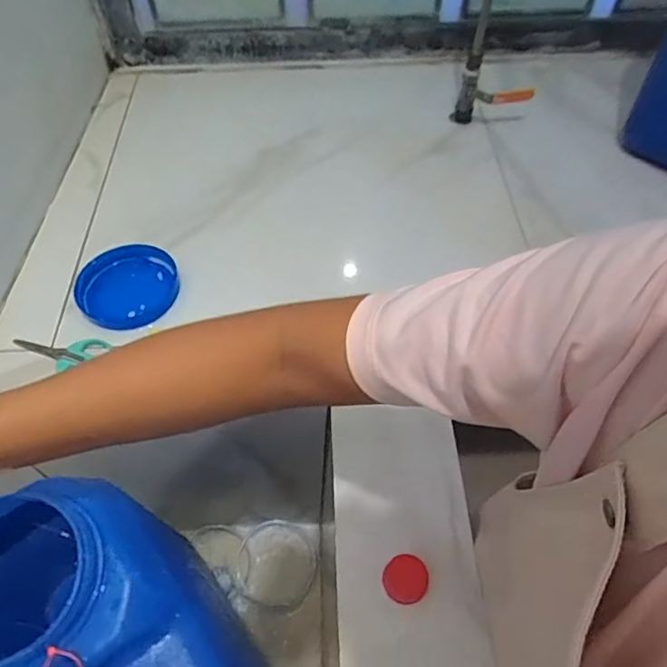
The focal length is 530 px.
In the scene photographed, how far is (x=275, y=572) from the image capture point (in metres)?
0.873

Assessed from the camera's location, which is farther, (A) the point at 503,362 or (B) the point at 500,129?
(B) the point at 500,129

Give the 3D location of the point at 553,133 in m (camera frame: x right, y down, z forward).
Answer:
(0.411, -0.374, 0.988)

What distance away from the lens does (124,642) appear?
0.383m

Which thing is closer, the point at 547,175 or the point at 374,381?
the point at 374,381

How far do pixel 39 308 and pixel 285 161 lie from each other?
1.525 ft

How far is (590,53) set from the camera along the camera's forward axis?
1.138 metres

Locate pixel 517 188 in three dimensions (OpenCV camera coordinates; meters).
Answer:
(0.311, -0.246, 0.891)

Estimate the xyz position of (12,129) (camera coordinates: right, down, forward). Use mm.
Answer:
(-425, -270, 699)

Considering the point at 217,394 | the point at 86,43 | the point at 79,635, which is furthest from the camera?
the point at 86,43

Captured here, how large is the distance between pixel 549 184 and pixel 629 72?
463 millimetres

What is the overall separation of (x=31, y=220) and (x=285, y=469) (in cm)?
53.6

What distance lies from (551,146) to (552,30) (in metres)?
0.313

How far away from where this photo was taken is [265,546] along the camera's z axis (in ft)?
2.910

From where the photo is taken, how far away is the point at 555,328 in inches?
9.38

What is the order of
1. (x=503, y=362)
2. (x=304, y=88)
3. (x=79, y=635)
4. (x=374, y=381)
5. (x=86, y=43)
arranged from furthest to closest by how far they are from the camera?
(x=304, y=88) → (x=86, y=43) → (x=79, y=635) → (x=374, y=381) → (x=503, y=362)

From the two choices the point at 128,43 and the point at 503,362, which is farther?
the point at 128,43

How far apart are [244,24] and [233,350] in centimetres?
81.9

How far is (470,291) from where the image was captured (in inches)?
10.62

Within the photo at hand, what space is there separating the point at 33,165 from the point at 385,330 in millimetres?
665

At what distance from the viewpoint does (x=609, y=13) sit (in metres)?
1.102

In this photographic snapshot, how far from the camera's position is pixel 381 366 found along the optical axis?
285mm

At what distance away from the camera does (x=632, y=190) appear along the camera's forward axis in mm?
897
